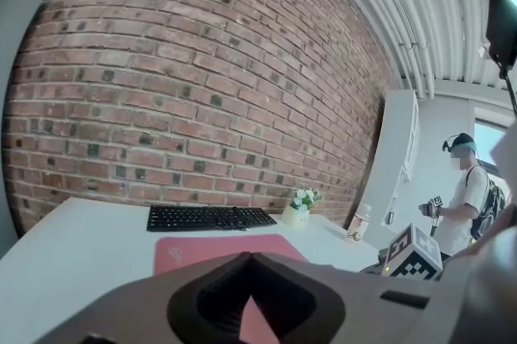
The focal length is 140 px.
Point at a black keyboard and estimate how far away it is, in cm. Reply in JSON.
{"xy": [165, 219], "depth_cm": 37.9}
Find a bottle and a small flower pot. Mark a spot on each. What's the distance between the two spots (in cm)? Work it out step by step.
Bottle: at (360, 223), depth: about 53.3 cm
Small flower pot: at (293, 217), depth: about 60.0 cm
Gap in the image plane: about 29.4 cm
Depth gap = 60.0 - 53.3 = 6.7 cm
Distance = sqrt(gap in the image plane^2 + depth gap^2) = sqrt(29.4^2 + 6.7^2) = 30.2 cm
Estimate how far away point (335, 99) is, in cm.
70.3
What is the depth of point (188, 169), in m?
0.481
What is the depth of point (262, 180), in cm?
64.0
